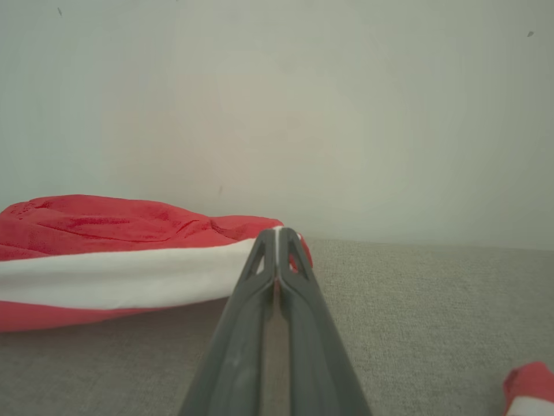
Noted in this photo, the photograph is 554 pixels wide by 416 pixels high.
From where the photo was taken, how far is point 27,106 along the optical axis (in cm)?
45.2

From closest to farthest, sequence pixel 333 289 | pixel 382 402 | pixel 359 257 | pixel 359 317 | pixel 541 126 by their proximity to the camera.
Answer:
pixel 382 402, pixel 359 317, pixel 333 289, pixel 359 257, pixel 541 126

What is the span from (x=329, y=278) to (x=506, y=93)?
12.27 inches

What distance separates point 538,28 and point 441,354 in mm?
368

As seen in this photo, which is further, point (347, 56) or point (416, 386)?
point (347, 56)

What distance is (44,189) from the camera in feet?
1.652

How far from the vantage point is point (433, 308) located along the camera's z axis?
0.694 feet

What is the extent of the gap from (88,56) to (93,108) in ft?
0.222

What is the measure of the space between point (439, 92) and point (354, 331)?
30.8 centimetres

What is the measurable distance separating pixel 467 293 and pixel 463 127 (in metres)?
0.221

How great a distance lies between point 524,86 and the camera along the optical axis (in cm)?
32.0

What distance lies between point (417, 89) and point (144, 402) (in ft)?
1.309

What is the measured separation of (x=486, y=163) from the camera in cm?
35.7

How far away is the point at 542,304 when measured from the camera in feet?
0.727

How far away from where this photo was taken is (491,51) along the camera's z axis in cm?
31.6

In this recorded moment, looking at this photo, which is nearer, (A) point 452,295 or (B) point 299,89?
(A) point 452,295

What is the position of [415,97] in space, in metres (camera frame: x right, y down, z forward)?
(0.170, -0.136, 0.348)

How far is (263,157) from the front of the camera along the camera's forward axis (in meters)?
0.412

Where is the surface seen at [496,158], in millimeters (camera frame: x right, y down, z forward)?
(283, -65, 353)

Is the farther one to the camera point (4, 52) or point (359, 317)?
point (4, 52)

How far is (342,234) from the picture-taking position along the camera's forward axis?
432 millimetres

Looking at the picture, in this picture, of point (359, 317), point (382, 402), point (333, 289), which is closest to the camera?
point (382, 402)

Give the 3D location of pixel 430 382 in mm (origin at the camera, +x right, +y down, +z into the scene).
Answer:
(89, 101, 151)
